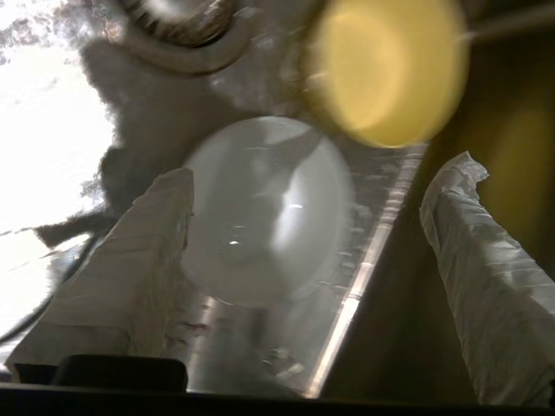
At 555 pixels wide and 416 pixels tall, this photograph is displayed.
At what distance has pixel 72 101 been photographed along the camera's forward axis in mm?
233

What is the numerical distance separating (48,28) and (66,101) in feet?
0.14

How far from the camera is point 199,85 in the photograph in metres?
0.26

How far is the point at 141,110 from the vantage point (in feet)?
0.82

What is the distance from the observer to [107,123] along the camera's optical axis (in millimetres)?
243

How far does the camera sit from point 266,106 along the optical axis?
287mm

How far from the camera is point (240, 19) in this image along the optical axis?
0.870 feet

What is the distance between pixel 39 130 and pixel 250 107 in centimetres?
14.0

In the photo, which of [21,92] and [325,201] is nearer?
[21,92]

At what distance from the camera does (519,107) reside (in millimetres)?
288

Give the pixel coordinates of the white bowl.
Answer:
(268, 208)

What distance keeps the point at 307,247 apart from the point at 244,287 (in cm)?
6.2

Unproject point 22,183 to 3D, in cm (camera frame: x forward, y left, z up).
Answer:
(22.7, 15.7, 1.5)

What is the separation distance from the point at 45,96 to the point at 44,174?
47 millimetres

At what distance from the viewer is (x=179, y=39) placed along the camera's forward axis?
25.0 centimetres

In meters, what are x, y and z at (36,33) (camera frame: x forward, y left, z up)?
(0.219, 0.143, 0.104)
